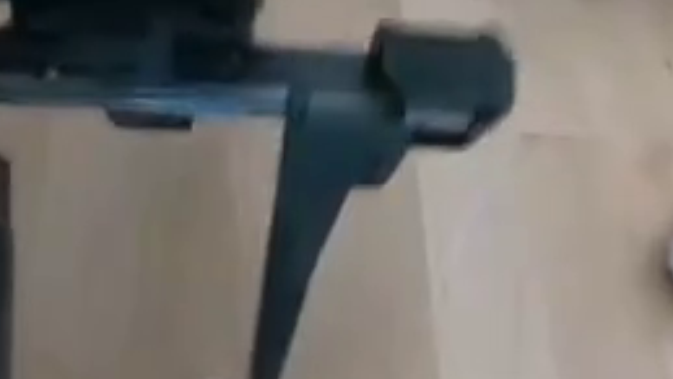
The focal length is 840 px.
Of the surface at [370, 14] and the surface at [401, 63], the one in front from the camera's view is the surface at [401, 63].
Of the surface at [604, 175] and the surface at [588, 6], the one in front from the camera's view is the surface at [604, 175].
Of the surface at [559, 97] and the surface at [398, 271], the one in front from the camera's view is the surface at [398, 271].
The surface at [19, 320] appears at a camera distance of twenty-nine centimetres.
